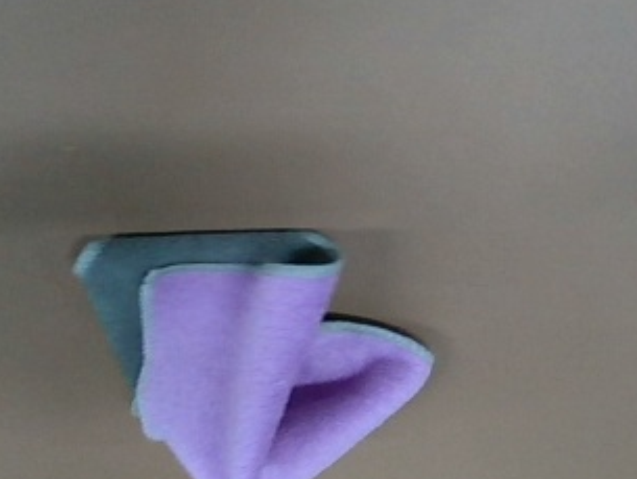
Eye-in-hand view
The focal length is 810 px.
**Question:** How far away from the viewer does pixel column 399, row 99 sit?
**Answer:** 321 mm

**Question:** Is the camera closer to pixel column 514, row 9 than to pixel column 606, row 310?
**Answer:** yes

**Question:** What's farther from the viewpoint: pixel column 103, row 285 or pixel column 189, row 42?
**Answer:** pixel column 103, row 285

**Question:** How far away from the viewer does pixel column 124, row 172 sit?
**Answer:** 342 mm

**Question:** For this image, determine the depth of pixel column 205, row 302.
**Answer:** 357 mm

